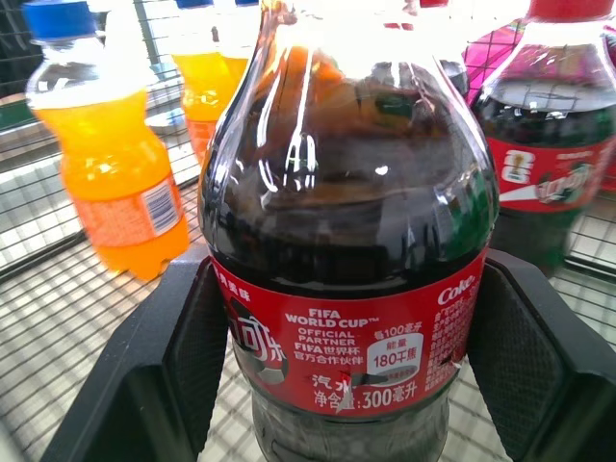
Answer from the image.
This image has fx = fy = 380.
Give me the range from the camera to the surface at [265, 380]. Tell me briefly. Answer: About 75 millimeters.
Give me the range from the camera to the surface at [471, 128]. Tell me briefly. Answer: About 69 millimeters.
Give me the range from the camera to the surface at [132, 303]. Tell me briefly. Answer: About 237 millimeters.
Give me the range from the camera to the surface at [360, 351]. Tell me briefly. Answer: About 63 millimeters.
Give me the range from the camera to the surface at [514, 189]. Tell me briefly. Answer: About 166 millimeters.
